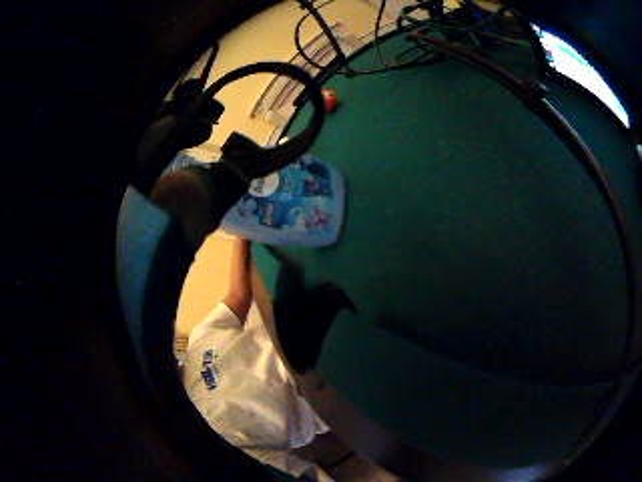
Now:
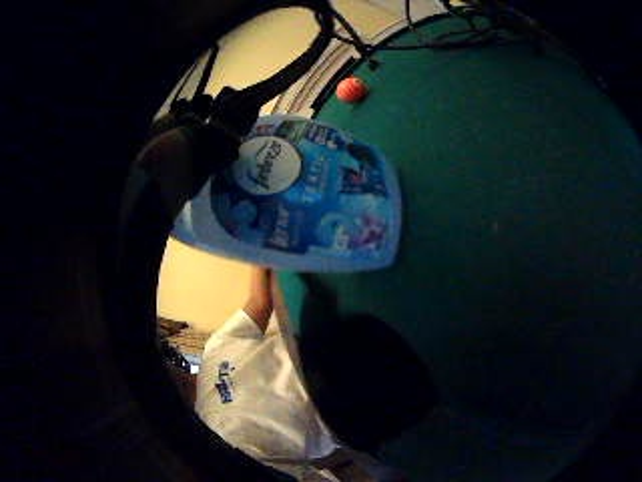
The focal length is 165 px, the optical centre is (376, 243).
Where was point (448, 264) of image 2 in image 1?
[376, 243]
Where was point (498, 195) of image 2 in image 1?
[416, 187]
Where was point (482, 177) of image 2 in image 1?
[405, 174]
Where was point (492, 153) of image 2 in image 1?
[416, 154]
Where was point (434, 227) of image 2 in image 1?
[369, 216]
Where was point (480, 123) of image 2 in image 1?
[412, 130]
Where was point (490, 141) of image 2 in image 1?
[417, 144]
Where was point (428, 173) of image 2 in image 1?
[369, 174]
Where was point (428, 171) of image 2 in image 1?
[369, 173]
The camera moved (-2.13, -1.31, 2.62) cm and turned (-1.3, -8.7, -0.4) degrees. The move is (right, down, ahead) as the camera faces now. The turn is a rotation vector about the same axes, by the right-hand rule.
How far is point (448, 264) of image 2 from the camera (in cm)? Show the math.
Same point in image 1: (376, 243)
Lens distortion: small
Corrected for the turn = (376, 243) rotated by (1.3, 8.7, 0.4) degrees = (401, 239)
Disparity in x = 401 - 448 = -47 px
Pixels from centre = 401 - 376 = 25 px
Depth = (focal length × move right - pixels from centre × move ahead) / disparity = (165 × (-2.13) - 25 × 2.62) / (-47) = (-351.45 - 65.5) / (-47) = -416.95 / (-47) = 8.9 cm
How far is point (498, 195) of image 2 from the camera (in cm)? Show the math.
Same point in image 1: (416, 187)
Lens distortion: too large to triangulate
Estimated depth ≈ 6.4 cm
